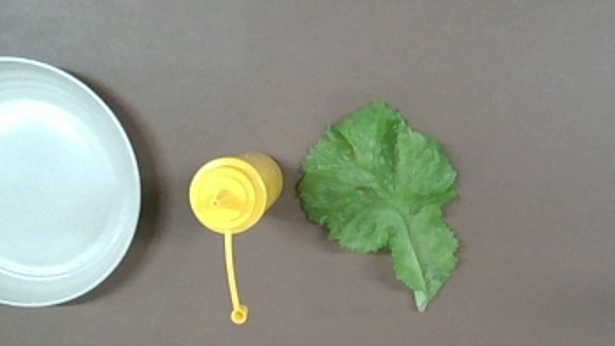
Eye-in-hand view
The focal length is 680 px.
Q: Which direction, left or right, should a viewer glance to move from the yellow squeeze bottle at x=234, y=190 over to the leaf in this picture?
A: Right.
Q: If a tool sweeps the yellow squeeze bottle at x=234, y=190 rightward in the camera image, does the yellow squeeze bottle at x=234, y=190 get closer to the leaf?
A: Yes.
